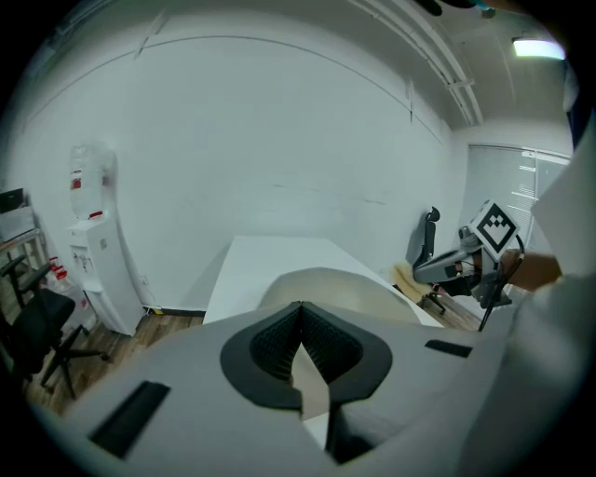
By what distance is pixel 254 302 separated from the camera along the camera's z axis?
0.326 m

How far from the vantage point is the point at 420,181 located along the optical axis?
1386mm

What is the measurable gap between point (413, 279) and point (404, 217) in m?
1.606

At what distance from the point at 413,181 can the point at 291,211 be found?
1509mm

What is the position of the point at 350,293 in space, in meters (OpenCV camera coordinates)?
(0.131, 0.152, 0.341)

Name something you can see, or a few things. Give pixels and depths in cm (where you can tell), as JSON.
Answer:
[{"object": "water dispenser", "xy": [88, 233]}, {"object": "pan", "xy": [326, 284], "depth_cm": 35.8}]

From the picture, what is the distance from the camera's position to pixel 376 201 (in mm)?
1199

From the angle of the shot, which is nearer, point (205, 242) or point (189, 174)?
point (189, 174)

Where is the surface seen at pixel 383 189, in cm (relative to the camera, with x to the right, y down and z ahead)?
(78.7, -44.3, 119.1)

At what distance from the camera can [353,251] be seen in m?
1.255

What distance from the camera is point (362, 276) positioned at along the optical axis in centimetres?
34.4

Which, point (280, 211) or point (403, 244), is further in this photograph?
point (403, 244)

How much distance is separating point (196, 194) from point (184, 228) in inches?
9.17

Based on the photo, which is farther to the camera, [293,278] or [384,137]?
[384,137]

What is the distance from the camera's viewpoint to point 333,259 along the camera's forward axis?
668mm

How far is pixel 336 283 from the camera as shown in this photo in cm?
35.8

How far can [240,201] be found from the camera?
2.686 feet

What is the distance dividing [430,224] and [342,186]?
5.203 ft
